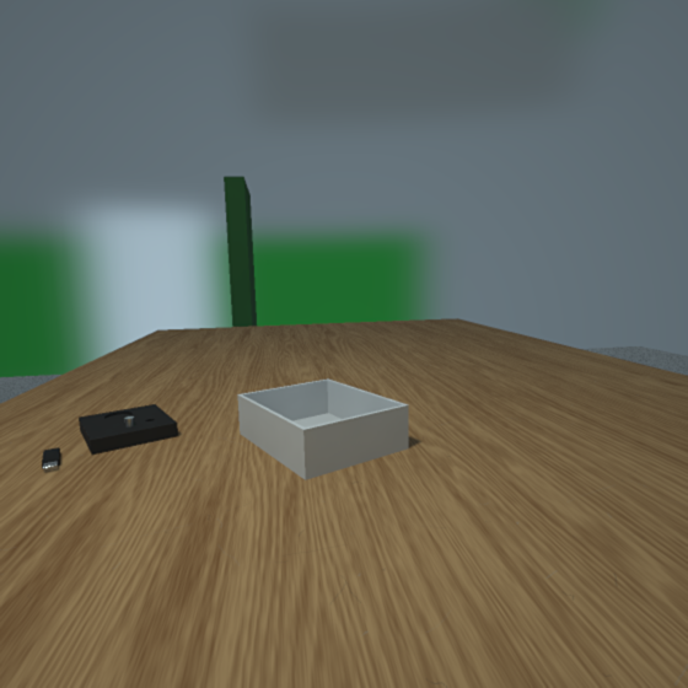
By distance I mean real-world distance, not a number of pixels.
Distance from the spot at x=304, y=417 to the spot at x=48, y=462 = 11.1 inches
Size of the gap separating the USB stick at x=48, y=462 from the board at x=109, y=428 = 1.1 inches
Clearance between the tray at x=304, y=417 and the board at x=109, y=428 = 2.9 inches
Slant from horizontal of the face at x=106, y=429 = 1 degree
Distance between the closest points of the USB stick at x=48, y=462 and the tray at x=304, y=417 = 7.3 inches
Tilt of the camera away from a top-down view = 81 degrees
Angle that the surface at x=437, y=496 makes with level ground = 0 degrees
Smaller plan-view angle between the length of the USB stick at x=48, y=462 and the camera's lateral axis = 60 degrees
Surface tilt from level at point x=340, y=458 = 90 degrees
